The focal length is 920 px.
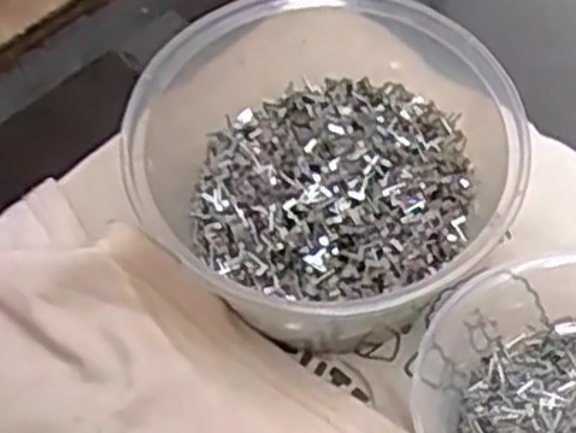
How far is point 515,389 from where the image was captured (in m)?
0.335

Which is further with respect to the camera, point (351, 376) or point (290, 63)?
point (290, 63)

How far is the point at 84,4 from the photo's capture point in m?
0.447

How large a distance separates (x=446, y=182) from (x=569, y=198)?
79 millimetres

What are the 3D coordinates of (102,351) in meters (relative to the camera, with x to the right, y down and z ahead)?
(-0.072, 0.053, 0.364)

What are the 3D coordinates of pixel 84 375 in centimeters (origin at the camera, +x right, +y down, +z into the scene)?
(-7.8, 6.2, 36.0)

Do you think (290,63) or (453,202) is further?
(290,63)

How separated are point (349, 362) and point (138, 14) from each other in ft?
0.783

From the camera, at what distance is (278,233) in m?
0.356

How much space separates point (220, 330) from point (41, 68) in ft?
0.576

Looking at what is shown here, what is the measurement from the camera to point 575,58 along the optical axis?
66.3cm

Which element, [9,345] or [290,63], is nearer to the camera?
[9,345]

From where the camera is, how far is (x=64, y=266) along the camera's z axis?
36.7cm

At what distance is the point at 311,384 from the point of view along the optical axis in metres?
0.365

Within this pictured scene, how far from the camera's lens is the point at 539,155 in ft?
1.403

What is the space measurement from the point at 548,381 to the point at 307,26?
174 millimetres

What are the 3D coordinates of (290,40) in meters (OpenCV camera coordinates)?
(0.001, -0.076, 0.402)

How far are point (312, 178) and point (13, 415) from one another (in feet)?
0.479

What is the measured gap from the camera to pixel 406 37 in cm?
38.2

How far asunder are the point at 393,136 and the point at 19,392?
17.7 centimetres

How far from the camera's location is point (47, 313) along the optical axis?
0.367 metres
